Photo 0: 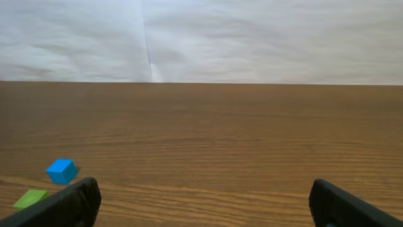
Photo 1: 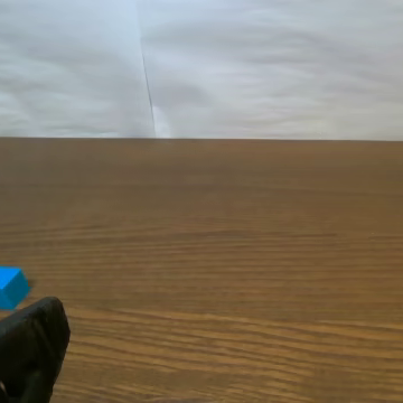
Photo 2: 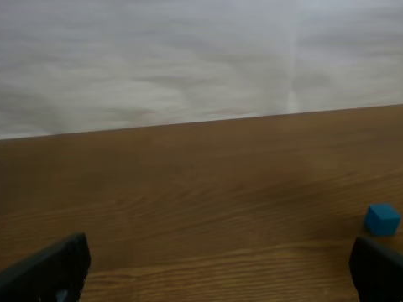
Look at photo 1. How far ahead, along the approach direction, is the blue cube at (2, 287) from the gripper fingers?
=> The fingertips would draw level with the blue cube at (2, 287) after a forward move of 17.0 cm.
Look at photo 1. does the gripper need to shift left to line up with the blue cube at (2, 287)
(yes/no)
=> Yes
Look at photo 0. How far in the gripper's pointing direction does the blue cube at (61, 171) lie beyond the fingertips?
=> Counting only the direction the gripper points, the blue cube at (61, 171) is ahead of the jaw tips by 17.0 cm.
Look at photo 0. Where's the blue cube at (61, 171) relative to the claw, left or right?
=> Aligning the TCP with the blue cube at (61, 171) requires a shift to the left.
